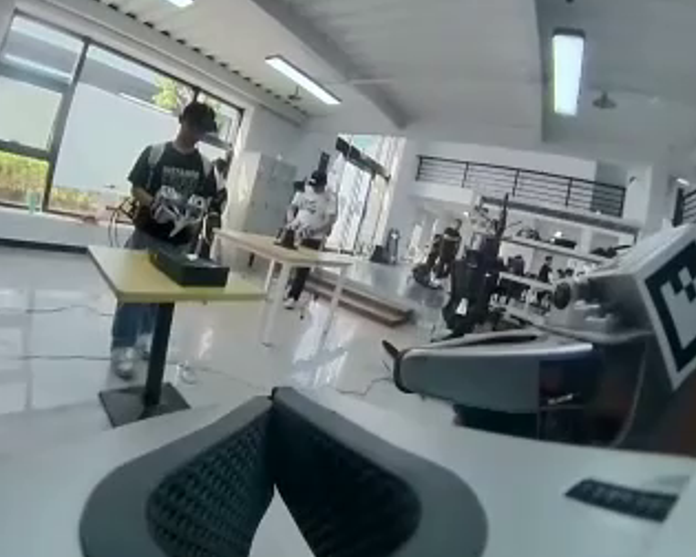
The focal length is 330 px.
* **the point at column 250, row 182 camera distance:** 174.2 inches
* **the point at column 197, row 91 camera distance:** 152.8 inches
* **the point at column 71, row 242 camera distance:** 117.5 inches
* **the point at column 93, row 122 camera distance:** 116.4 inches
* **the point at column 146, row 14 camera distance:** 101.7 inches
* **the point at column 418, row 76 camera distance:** 133.1 inches
